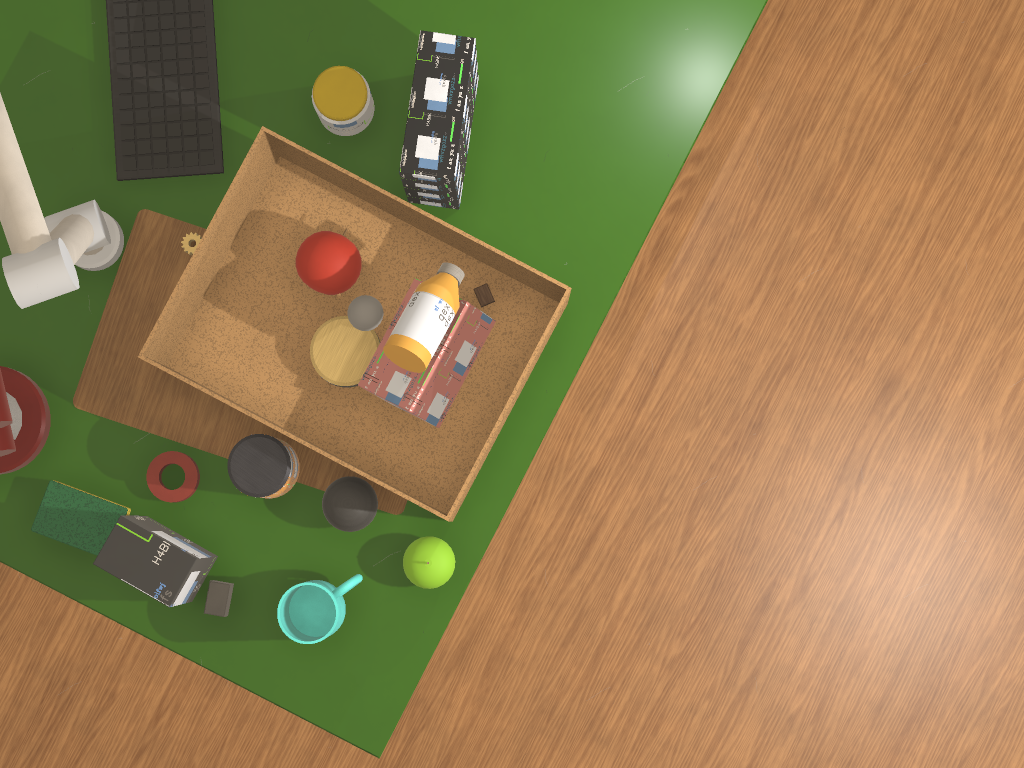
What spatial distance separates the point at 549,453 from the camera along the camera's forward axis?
3221mm

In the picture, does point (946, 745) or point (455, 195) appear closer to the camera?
point (455, 195)

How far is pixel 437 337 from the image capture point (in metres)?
2.42

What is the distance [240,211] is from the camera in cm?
251.9

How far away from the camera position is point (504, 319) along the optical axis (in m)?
2.57

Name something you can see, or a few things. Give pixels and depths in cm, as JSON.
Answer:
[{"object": "jar", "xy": [343, 100], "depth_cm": 248.9}, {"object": "ball", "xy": [365, 313], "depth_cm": 249.5}]

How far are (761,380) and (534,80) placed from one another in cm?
81.6

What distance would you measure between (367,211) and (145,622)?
56.6 cm

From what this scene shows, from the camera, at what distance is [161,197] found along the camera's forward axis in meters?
2.58

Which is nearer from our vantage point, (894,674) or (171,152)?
(171,152)

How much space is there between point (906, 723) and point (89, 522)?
133.5 cm

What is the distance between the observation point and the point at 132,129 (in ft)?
8.44

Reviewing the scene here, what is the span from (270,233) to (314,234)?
0.269 ft

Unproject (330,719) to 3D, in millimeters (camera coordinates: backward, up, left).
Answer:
(-2541, -404, 219)

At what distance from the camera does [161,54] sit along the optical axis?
2.58 metres

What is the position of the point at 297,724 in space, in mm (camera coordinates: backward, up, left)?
(-3194, -516, 325)

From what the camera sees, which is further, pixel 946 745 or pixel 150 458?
pixel 946 745

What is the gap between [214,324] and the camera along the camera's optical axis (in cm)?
256.8
